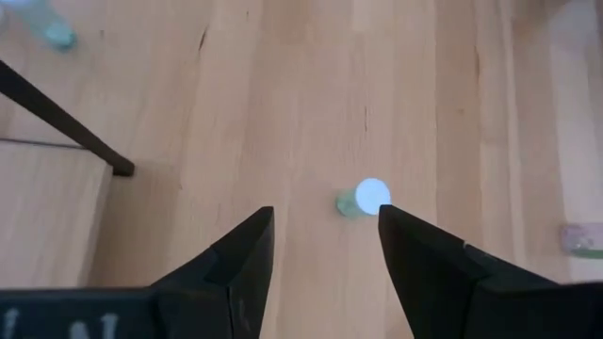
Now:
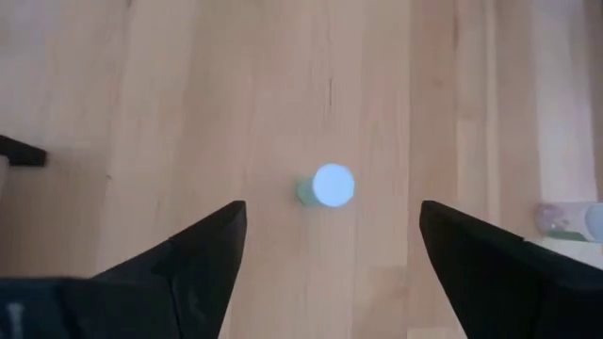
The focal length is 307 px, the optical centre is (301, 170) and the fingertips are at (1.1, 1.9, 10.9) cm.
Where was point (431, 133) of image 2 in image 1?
[457, 154]
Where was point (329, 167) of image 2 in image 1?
[369, 180]
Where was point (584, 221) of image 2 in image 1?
out of view
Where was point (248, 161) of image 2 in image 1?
[295, 176]
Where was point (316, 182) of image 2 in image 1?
[358, 193]
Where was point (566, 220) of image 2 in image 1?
[590, 239]
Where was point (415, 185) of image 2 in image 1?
[443, 199]
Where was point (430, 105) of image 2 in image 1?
[455, 130]
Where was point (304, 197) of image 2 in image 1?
[343, 208]
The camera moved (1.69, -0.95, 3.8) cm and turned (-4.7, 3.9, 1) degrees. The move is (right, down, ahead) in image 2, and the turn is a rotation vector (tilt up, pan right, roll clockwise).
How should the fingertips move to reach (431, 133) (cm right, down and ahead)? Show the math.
Same point in image 1: (457, 154)
Lens distortion: small
Without the rotation = (457, 154) rotated by (4.7, -3.9, -1) degrees = (432, 127)
Disparity in y = 127 - 133 = -6 px, too small to triangulate
Depth: about 28.1 cm
Right of the camera = (x - centre x) * depth / focal length = (431 - 301) * 28.1 / 307 = 11.9 cm
Down from the camera = (y - centre y) * depth / focal length = (133 - 170) * 28.1 / 307 = -3.4 cm
Offset = (right, down, depth) - fingertips = (11.9, -3.4, 28.1) - (1.1, 1.9, 10.9) = (10.8, -5.3, 17.2) cm
Is that point where the fingertips would close? no
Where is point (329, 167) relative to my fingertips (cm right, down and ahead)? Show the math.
Same point in image 1: (369, 180)
Lens distortion: small
Without the rotation = (369, 180) rotated by (4.7, -3.9, -1) degrees = (347, 154)
Disparity in x = 347 - 329 = 18 px
Pixels from centre = 347 - 301 = 46 px
Depth = (focal length * move right - pixels from centre * move ahead) / disparity = (307 * 1.69 - 46 * 3.8) / 18 = (518.83 - 174.8) / 18 = 344.03 / 18 = 19.1 cm
Right of the camera = (x - centre x) * depth / focal length = (329 - 301) * 19.1 / 307 = 1.7 cm
Down from the camera = (y - centre y) * depth / focal length = (167 - 170) * 19.1 / 307 = -0.2 cm
Offset = (right, down, depth) - fingertips = (1.7, -0.2, 19.1) - (1.1, 1.9, 10.9) = (0.6, -2.1, 8.2) cm
Is that point where the fingertips would close? no
